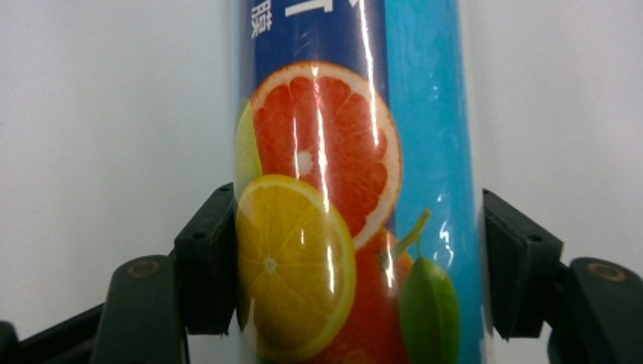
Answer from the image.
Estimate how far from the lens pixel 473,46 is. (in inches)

Around 5.0 inches.

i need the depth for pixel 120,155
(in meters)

The camera is 0.112 meters from pixel 120,155.

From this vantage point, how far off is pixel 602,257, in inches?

4.8 inches, roughly.

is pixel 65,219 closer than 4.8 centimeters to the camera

nope

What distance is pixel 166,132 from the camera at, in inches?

Roughly 4.5 inches from the viewpoint.

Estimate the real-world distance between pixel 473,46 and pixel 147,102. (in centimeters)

Best guess: 12.2 centimeters.

